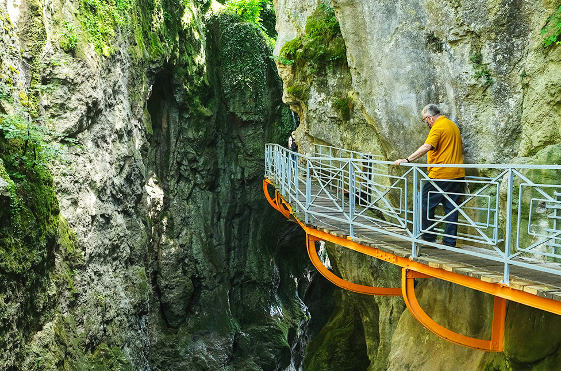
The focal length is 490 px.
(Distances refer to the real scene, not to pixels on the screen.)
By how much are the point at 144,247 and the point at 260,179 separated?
257 inches

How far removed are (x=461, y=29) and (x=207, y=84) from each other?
10.9m

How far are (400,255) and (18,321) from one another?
4.49m

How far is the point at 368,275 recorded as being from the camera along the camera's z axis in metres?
9.98

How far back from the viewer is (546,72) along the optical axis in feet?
17.8

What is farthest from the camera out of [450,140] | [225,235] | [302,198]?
[225,235]

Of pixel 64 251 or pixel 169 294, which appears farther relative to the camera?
pixel 169 294

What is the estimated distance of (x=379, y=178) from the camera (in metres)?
9.12

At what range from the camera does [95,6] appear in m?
9.60

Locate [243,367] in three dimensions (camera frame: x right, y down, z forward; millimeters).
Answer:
(-1134, 5583, 14917)

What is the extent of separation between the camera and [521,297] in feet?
12.8

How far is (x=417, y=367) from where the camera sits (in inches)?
272

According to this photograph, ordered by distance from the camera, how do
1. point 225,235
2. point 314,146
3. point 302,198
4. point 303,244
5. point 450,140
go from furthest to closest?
point 303,244 > point 225,235 > point 314,146 > point 302,198 > point 450,140

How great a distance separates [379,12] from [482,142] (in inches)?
108

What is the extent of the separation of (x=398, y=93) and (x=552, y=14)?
2.30 metres

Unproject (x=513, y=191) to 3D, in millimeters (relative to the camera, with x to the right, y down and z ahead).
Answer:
(2438, 63, 5090)

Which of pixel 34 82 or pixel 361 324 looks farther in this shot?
pixel 361 324

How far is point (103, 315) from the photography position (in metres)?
8.64

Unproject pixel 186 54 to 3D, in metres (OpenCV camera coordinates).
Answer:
(-2.91, -4.06, 15.04)

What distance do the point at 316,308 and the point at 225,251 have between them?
5.44 m

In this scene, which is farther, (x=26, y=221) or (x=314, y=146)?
(x=314, y=146)

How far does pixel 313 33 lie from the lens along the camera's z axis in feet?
35.1

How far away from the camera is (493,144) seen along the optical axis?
6.08 meters
